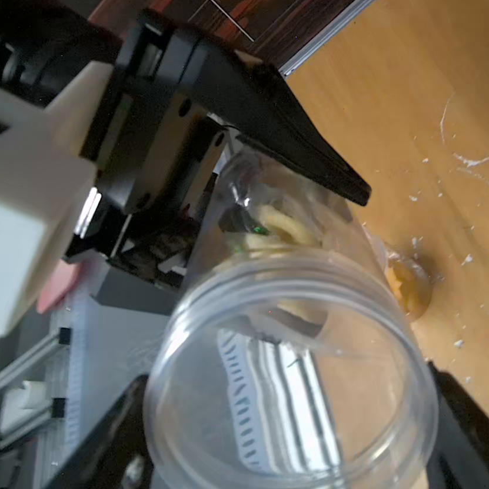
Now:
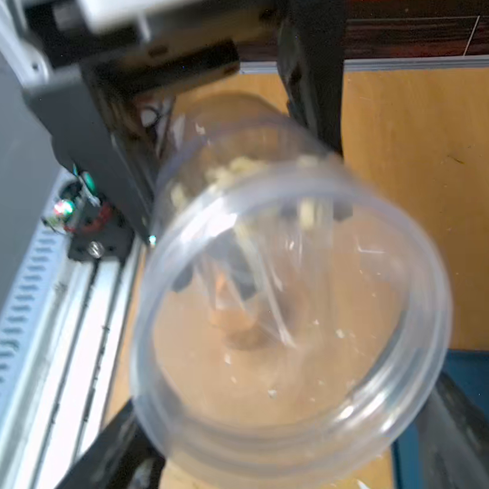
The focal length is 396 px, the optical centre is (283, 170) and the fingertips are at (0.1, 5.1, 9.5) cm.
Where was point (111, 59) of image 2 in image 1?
[124, 230]
